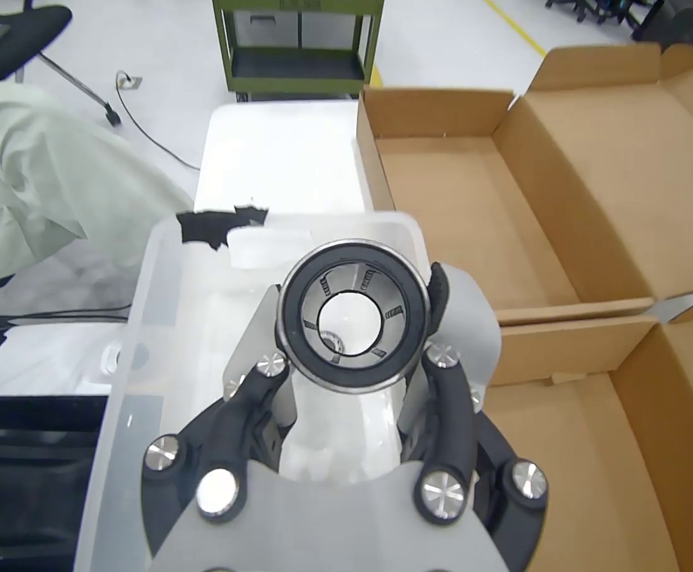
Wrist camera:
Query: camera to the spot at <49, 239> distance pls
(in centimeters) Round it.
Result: 52 cm
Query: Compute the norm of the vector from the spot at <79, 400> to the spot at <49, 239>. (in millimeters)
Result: 303 mm
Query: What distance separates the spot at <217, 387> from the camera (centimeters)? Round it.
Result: 25 cm
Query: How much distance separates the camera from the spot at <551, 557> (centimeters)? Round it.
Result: 20 cm
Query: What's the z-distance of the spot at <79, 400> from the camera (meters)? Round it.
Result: 0.44 m
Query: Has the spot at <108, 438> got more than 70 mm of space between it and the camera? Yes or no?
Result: Yes
